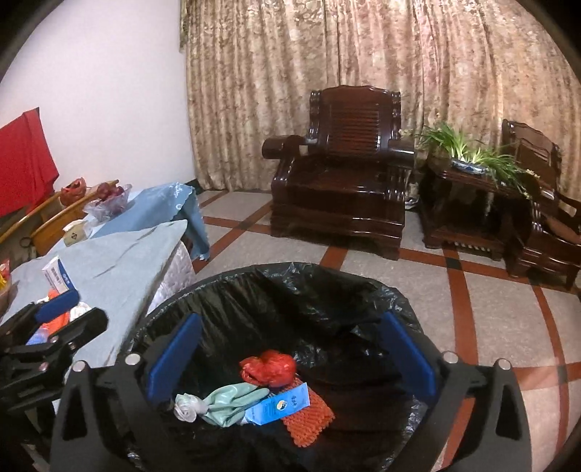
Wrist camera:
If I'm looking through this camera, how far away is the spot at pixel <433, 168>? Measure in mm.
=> About 1137 millimetres.
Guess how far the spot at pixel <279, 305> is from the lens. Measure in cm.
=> Looks like 32.5 centimetres.
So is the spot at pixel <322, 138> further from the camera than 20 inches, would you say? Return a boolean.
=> True
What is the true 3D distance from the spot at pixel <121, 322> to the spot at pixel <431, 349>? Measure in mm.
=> Around 363 millimetres, point to point.
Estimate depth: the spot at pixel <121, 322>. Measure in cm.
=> The spot at pixel <121, 322> sits about 24.9 centimetres away.
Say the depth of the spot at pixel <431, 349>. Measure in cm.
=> Looks like 6.9 centimetres.
